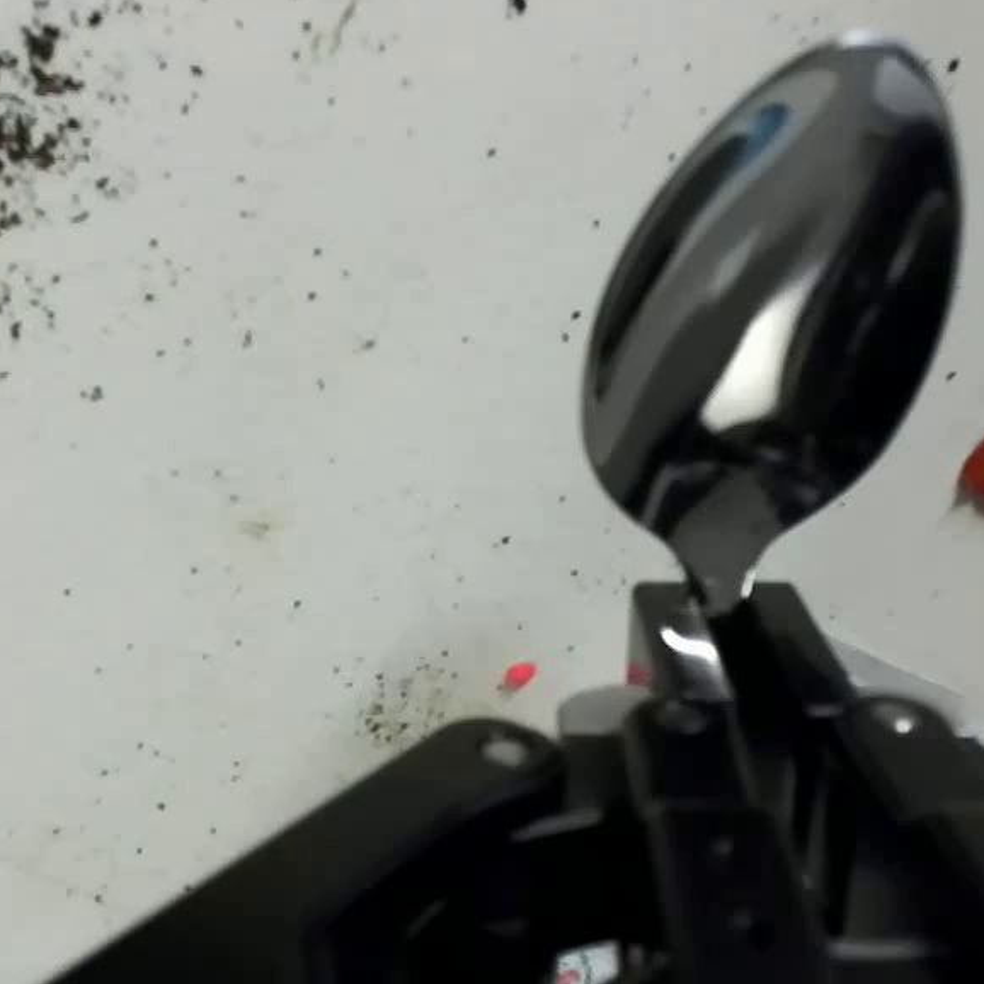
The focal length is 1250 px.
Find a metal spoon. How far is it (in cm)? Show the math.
Pixel: (782, 278)
Opposite edges: (606, 490), (949, 132)
Span in pixels = sqrt((949 - 606)^2 + (490 - 132)^2) = 496 px
True span: about 5.8 cm
Depth = focal length * true span / span in pixels = 1250 * 5.8 / 496 = 14.6 cm
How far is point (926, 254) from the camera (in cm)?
14.4
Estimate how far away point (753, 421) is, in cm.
14.7
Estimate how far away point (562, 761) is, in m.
0.126
